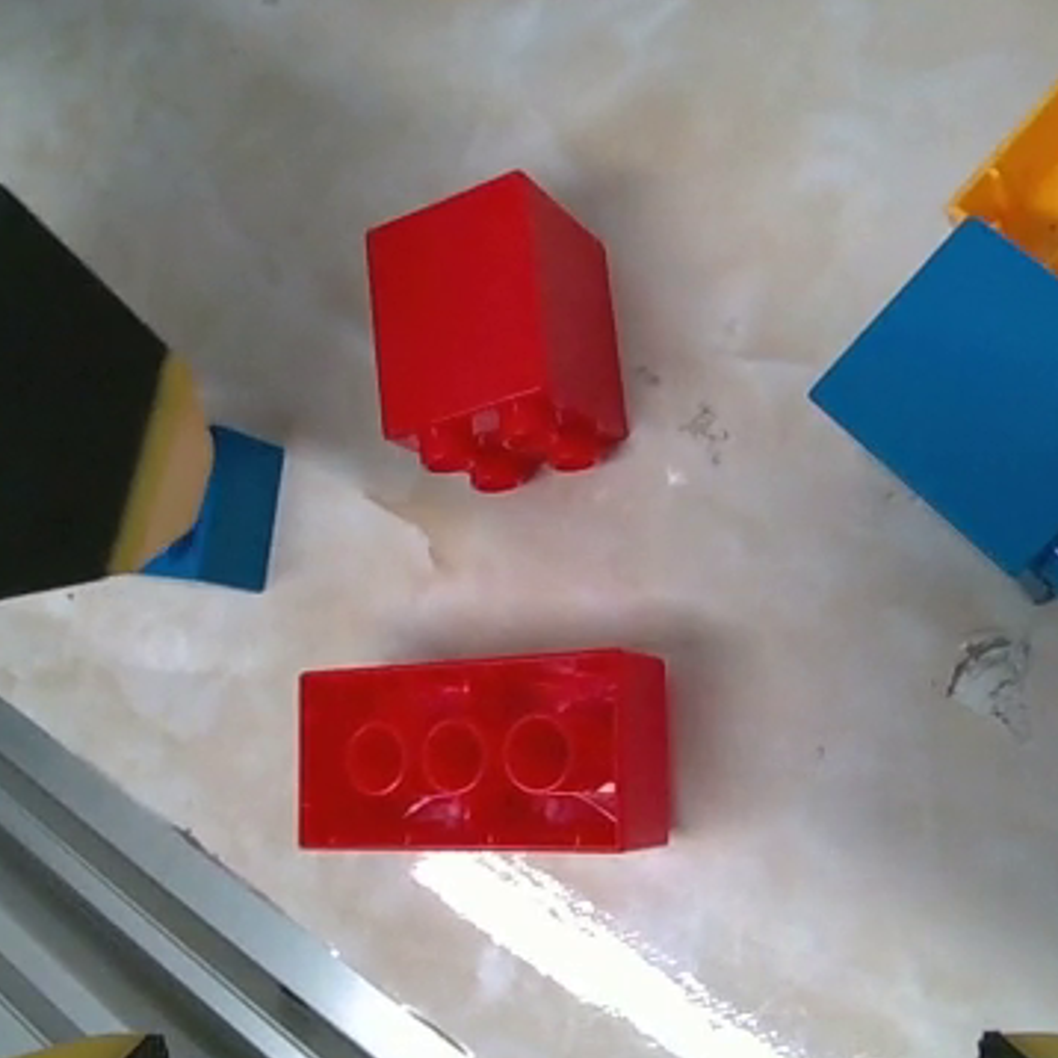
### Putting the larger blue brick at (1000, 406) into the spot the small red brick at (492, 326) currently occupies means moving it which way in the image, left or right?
Left.

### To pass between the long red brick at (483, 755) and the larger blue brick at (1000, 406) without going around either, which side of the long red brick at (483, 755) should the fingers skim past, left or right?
Right.

